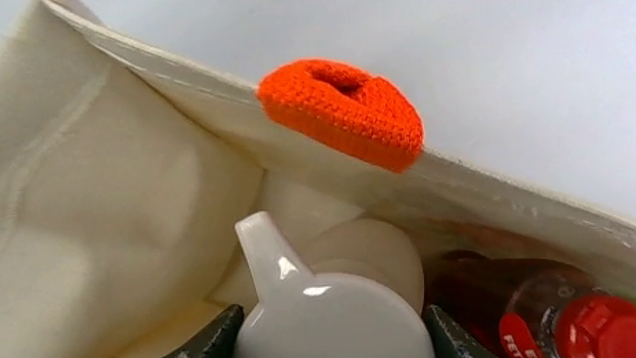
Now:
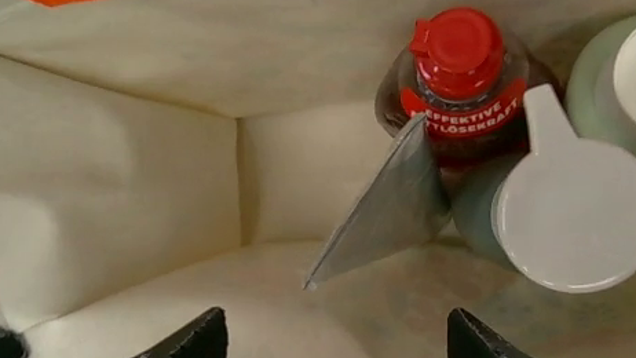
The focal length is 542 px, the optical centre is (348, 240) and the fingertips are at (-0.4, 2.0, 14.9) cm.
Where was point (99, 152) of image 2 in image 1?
[161, 202]
